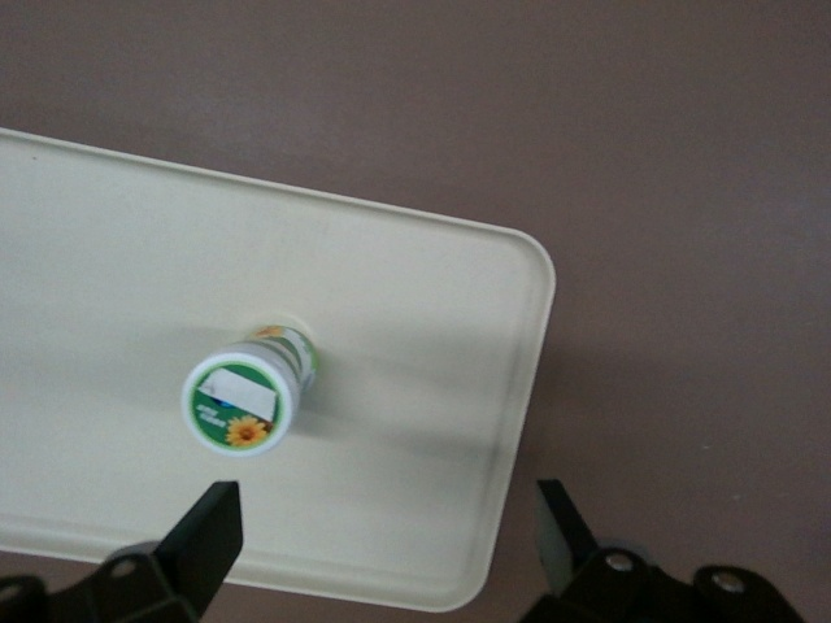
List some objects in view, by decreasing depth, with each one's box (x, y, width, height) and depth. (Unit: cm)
white plastic tray: [0, 131, 554, 480]; 34.5 cm
white green plastic container: [182, 326, 135, 131]; 23.5 cm

